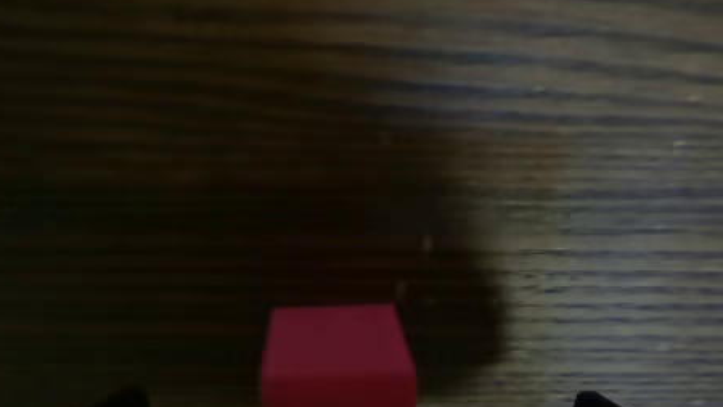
What distance is the spot at pixel (500, 201) from the camera at? No need to be exact. Answer: 108mm
The spot at pixel (490, 95) — depth? No need to be exact. Answer: 103mm
Please determine how far apart the spot at pixel (63, 163) and the spot at pixel (500, 201) are. No need to be exact. Answer: 87mm
So how far away from us is the spot at pixel (643, 200) in this picture? No need to be exact. Answer: 110mm
Report the point-to-point distance between the spot at pixel (113, 127) and the spot at pixel (490, 95). No need to be exact. Answer: 73mm
